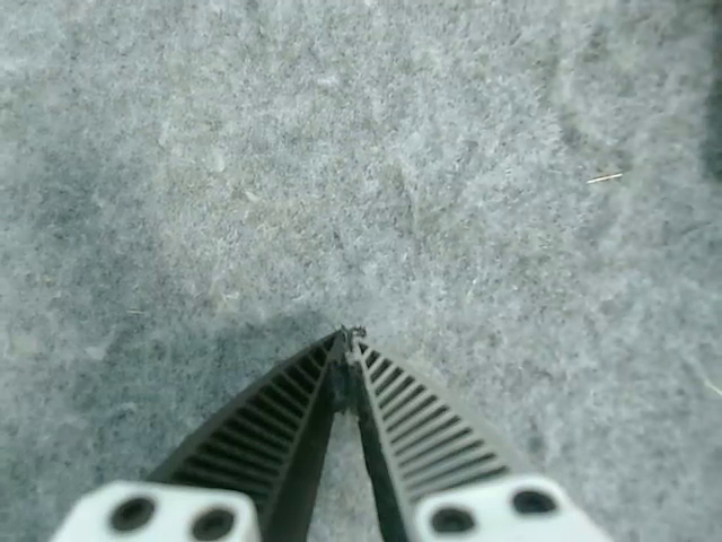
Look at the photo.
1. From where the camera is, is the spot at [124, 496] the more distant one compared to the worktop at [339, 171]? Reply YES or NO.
NO
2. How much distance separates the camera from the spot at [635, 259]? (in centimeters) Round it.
About 13 centimeters.
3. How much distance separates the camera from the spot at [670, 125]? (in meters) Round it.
I'd say 0.13 meters.
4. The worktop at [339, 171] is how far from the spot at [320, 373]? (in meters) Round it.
My estimate is 0.06 meters.
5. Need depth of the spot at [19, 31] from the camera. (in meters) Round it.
About 0.17 meters from the camera.
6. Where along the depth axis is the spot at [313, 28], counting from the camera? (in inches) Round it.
Close to 6 inches.
